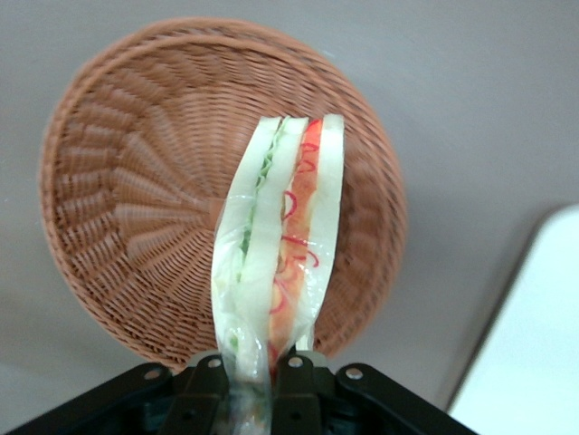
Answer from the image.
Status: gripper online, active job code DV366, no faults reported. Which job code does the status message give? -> Job code DV366
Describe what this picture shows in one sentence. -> A black gripper holds a sandwich in clear plastic wrap over a round brown wicker basket on a grey surface, with part of a white object at the right edge.
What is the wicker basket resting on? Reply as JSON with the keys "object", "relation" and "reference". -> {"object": "wicker basket", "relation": "on", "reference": "grey surface"}
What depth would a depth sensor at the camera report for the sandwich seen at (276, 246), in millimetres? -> 143
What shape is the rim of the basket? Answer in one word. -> Round
